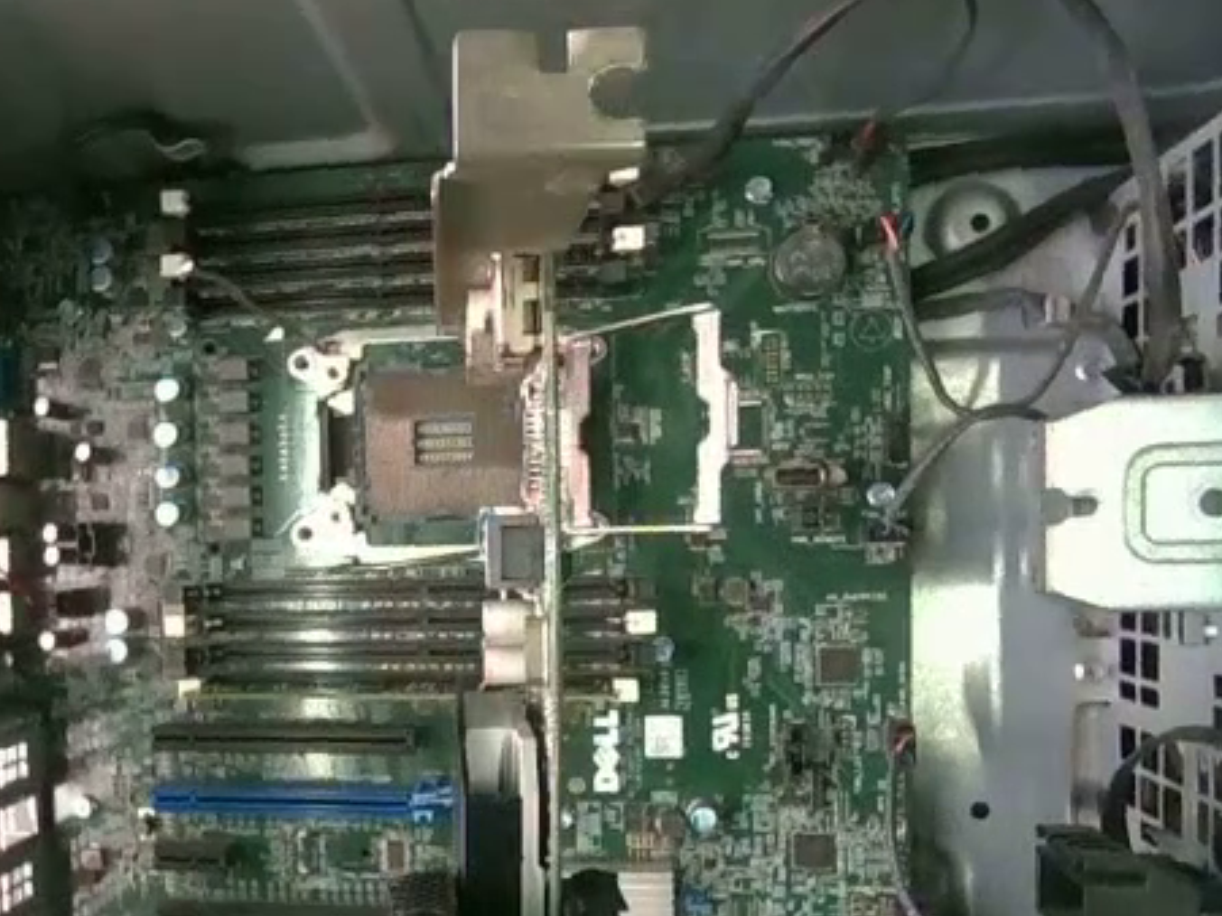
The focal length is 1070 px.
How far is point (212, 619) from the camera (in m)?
0.354
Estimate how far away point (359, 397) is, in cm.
34.8
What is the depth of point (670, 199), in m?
0.331
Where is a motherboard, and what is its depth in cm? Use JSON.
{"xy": [299, 532], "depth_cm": 35.3}
